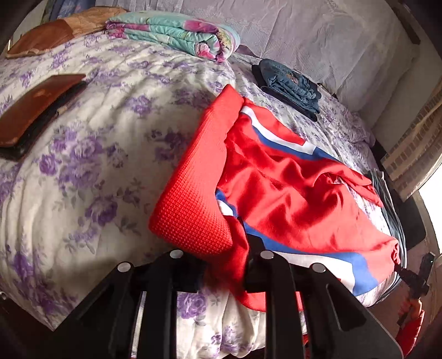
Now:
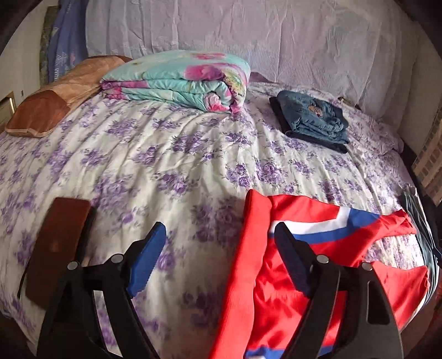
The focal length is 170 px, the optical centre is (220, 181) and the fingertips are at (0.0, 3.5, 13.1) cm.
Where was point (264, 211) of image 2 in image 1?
[237, 99]
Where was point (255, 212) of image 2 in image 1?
[230, 95]
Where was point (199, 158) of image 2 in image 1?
[184, 71]
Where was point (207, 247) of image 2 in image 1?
[182, 107]
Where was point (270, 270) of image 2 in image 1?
[241, 132]
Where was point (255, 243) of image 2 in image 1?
[228, 108]
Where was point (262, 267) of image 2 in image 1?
[233, 127]
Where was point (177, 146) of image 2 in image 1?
[167, 64]
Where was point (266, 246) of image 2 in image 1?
[237, 117]
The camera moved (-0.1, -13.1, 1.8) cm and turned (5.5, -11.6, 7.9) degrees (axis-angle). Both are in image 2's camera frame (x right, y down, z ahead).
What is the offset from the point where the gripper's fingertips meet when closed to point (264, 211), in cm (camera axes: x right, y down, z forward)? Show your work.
In image 1: (237, 99)
Lens distortion: too large to triangulate
Depth by eye ≈ 19.0 cm
Right of the camera ≈ 5.1 cm
Down from the camera ≈ 3.5 cm
From the fingertips = (right, down, depth) − fingertips = (5.1, 3.5, 19.0) − (0.0, 3.5, 13.1) = (5.1, 0.0, 5.9) cm
Would closing now pinch that exact spot? no
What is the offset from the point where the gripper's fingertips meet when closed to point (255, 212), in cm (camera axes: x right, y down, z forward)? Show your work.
In image 1: (230, 95)
Lens distortion: too large to triangulate
Depth by eye ≈ 18.2 cm
Right of the camera ≈ 3.9 cm
Down from the camera ≈ 3.5 cm
From the fingertips = (right, down, depth) − fingertips = (3.9, 3.5, 18.2) − (0.0, 3.5, 13.1) = (3.9, 0.0, 5.1) cm
Would closing now pinch that exact spot? no
